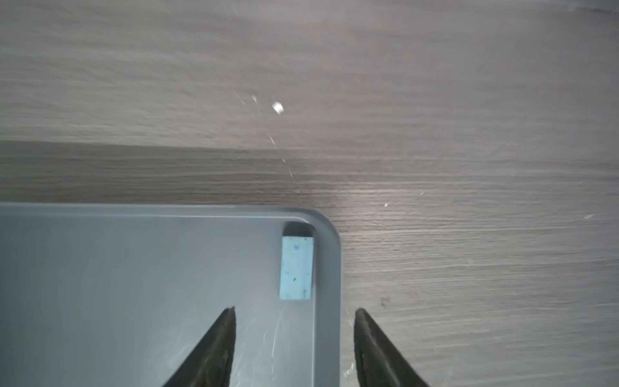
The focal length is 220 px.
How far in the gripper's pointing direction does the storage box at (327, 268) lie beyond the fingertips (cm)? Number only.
6.7
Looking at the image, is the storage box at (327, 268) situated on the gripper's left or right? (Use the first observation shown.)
right
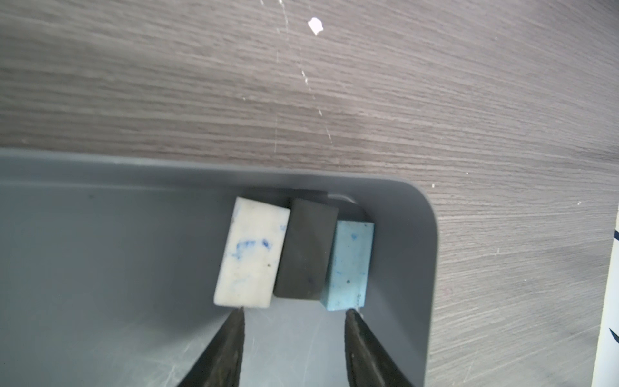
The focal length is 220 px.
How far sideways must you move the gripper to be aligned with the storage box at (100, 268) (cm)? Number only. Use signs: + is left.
8.1
